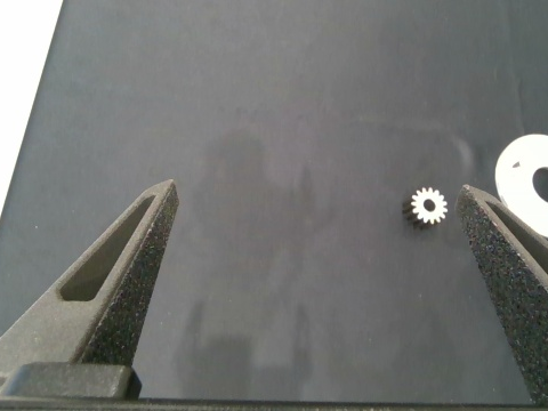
pixel column 470, row 146 distance to camera (cm): 46.5
distance camera to pixel column 89, row 193 (cm): 39.5
pixel column 69, row 136 depth (cm): 41.1
camera-to-pixel column 465, row 18 distance (cm): 52.8
depth of pixel column 432, row 226 (cm): 42.7
